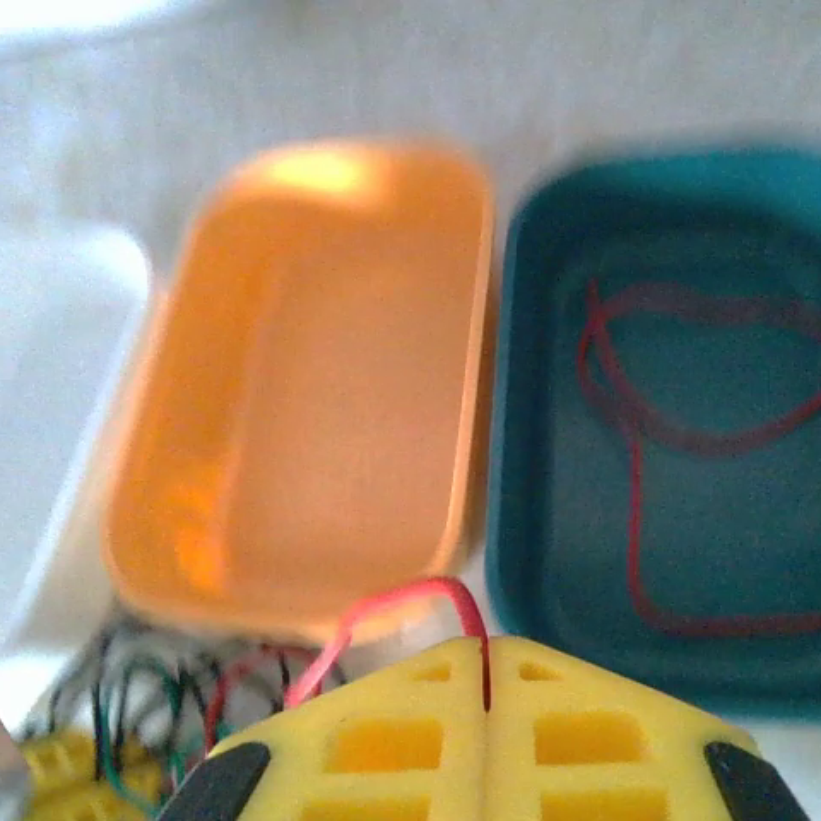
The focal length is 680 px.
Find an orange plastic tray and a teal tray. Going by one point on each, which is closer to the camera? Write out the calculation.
Orange plastic tray: at (301, 474), depth ≈ 35.5 cm
Teal tray: at (796, 525), depth ≈ 29.4 cm
Comparison: 29.4 < 35.5
Closer to the camera: teal tray
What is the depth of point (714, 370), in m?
0.33
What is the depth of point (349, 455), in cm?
35.3
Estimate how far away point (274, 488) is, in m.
0.35
